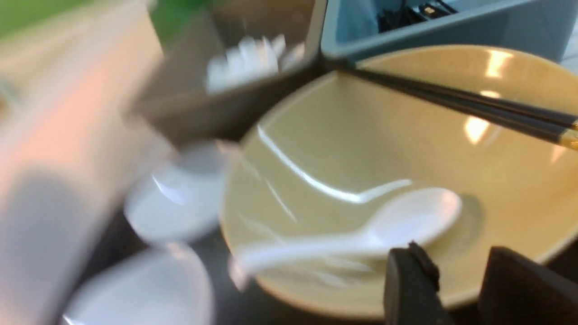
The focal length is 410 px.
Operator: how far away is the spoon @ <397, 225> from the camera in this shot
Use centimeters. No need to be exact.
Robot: 29 centimeters.
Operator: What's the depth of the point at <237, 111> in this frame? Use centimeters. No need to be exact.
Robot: 42 centimeters.
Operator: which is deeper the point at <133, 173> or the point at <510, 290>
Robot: The point at <133, 173>.
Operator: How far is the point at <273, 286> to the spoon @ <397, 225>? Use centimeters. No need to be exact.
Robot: 11 centimeters.
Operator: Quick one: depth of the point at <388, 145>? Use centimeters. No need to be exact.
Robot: 33 centimeters.
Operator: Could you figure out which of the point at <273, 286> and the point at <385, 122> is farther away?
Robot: The point at <385, 122>.
